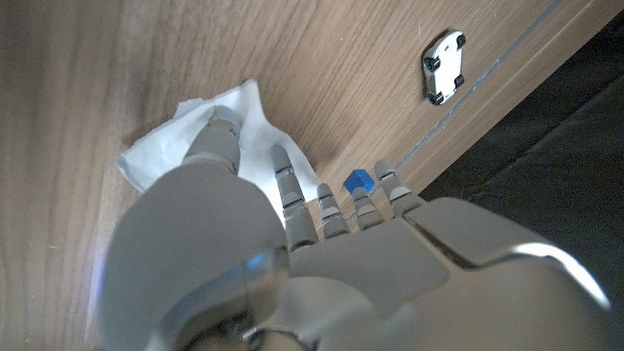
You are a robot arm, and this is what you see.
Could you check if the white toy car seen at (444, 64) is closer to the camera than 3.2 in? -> no
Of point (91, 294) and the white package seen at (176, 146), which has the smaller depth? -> It looks like the white package seen at (176, 146) is nearer.
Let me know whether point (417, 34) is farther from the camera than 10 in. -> no
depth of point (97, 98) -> Around 9.0 cm.
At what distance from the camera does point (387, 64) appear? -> 15.3 cm from the camera.
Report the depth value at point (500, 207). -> 48.6 cm or so.
